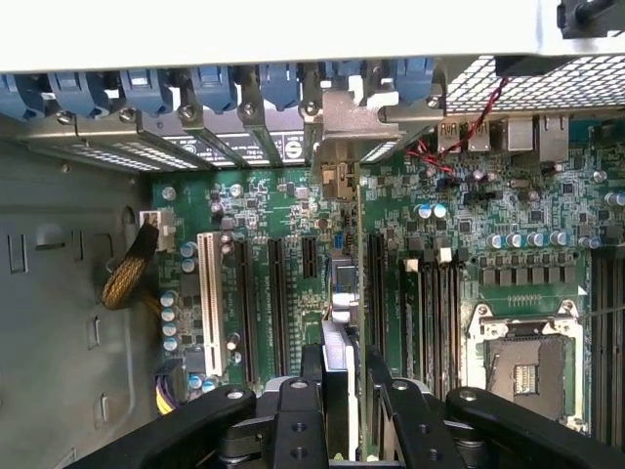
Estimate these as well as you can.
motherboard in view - YES
